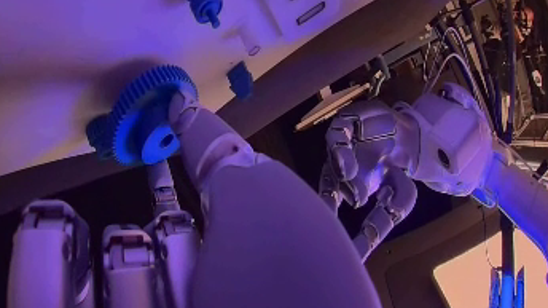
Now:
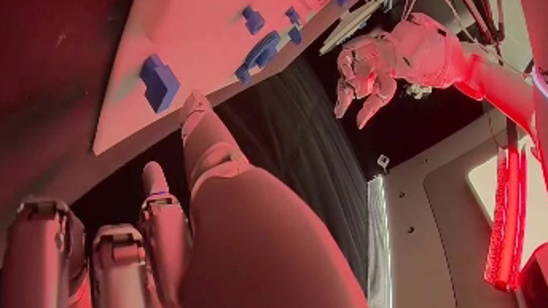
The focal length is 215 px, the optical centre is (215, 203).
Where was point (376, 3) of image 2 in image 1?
[361, 89]
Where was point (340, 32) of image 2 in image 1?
[317, 112]
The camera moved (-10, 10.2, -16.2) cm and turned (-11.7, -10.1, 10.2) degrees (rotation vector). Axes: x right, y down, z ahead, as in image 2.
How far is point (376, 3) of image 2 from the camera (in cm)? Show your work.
Same point in image 1: (361, 89)
Lens distortion: too large to triangulate
Estimated depth: about 96.8 cm
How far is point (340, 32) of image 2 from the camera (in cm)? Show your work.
Same point in image 1: (317, 112)
Lens distortion: too large to triangulate
Estimated depth: about 125.4 cm
